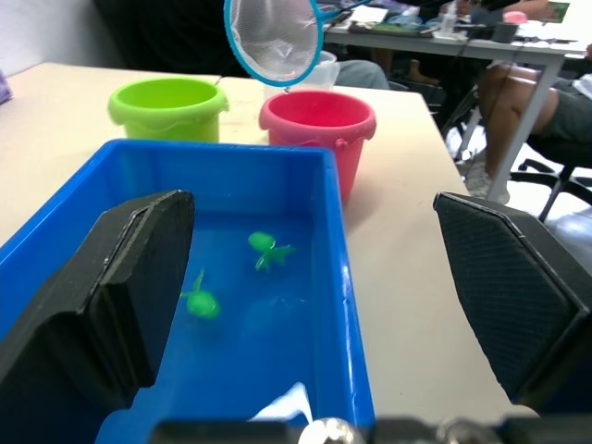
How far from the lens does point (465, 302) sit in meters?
0.085

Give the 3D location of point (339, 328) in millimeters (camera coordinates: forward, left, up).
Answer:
(164, -21, -49)

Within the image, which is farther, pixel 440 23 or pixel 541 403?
pixel 440 23

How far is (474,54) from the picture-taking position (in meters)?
1.072

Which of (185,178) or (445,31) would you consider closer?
(185,178)

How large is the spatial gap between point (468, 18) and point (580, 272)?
151.0cm

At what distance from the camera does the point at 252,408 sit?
0.188 metres

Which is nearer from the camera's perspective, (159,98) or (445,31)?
(159,98)

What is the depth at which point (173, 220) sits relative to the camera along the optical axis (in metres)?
0.080

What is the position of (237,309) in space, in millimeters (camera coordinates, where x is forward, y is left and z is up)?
(238, 36, -58)

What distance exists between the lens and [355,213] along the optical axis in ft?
1.190

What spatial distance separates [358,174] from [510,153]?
1.108 meters

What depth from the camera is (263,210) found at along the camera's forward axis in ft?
1.057

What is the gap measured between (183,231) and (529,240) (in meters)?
0.074

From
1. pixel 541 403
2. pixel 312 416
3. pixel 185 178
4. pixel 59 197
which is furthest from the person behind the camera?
pixel 185 178

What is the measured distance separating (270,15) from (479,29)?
1050mm

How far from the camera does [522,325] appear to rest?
0.214 feet

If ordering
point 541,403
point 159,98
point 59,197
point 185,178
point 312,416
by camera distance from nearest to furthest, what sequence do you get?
1. point 541,403
2. point 312,416
3. point 59,197
4. point 185,178
5. point 159,98

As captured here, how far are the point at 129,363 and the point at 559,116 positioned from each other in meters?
1.533

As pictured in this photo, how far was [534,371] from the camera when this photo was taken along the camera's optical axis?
0.063 m

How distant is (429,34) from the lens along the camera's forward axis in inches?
42.67

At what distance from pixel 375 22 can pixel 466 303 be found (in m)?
1.284

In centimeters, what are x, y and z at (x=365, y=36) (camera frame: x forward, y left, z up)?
(111.6, -22.7, 57.1)
